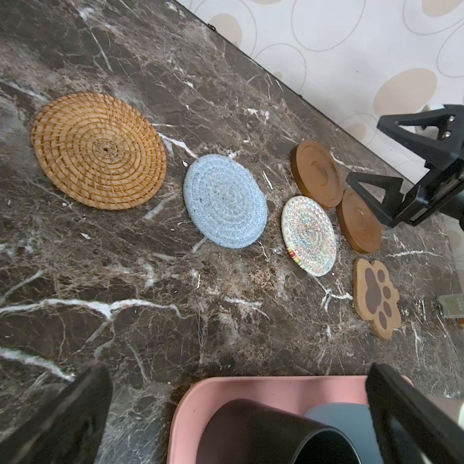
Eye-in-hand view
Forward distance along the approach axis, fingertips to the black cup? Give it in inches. 1.4 inches.
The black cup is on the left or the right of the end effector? Right.
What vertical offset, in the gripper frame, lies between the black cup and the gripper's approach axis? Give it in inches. 3.9 inches down.
